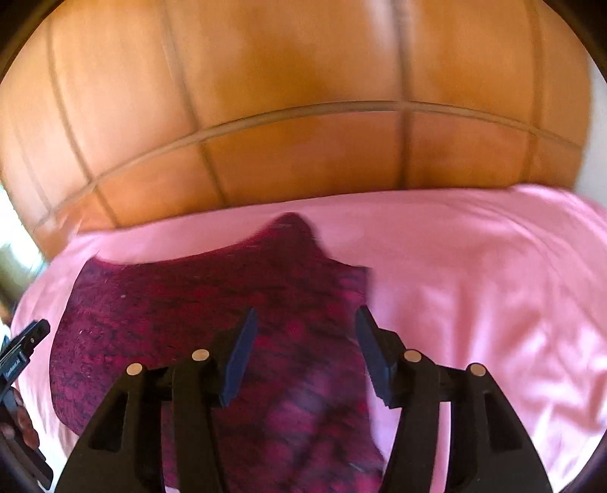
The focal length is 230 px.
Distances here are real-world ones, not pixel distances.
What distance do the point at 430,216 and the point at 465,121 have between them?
263 mm

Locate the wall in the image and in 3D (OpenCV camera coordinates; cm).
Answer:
[303, 113], at (0.0, -25.1, 37.3)

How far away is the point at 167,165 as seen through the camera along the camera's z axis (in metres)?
0.432

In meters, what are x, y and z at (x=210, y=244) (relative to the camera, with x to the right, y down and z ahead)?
(-0.154, -0.013, 0.368)

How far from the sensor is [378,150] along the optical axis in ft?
1.375

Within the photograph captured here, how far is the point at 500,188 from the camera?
44.6 centimetres

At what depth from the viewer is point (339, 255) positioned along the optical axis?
0.986ft

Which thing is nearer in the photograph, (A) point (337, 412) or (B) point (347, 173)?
(A) point (337, 412)

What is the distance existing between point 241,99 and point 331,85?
0.533 feet

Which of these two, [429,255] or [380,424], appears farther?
[429,255]

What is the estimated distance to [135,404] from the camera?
0.045m

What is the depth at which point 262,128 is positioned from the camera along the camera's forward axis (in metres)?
0.392

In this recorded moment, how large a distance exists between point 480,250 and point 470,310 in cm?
10.6

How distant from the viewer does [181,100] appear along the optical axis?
0.336 m

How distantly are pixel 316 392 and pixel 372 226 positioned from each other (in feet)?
0.844

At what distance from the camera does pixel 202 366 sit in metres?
0.067

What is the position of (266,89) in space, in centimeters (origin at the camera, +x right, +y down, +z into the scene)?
(-6.6, -28.6, 33.9)

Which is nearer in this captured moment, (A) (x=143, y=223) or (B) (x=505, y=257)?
(B) (x=505, y=257)
